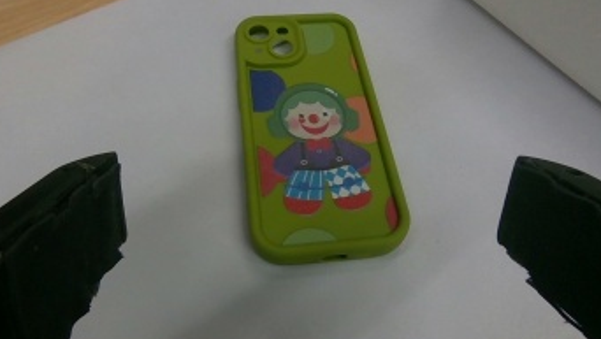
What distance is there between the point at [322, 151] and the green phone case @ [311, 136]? About 11 mm.
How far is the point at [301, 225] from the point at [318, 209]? About 12 mm.
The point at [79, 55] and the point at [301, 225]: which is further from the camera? The point at [79, 55].
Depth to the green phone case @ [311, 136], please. About 199 mm.
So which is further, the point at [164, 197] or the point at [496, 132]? The point at [496, 132].
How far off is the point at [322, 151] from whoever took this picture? About 195 mm.
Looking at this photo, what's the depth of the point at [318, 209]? About 181 mm.
